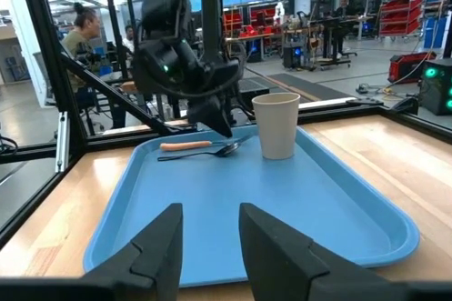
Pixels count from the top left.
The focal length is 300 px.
- Is the tray at pixel (306, 187) leftward or rightward of the gripper?
- right
- Is the cup at pixel (275, 105) leftward or rightward of the gripper?
- right
- Project the fingertip-to-tray at pixel (306, 187) vector onto the approach axis: how long is it?
- 11.3 in
- How far is the cup at pixel (275, 105) in front of your fingers, counting only the gripper's forward direction?
- 15.1 in
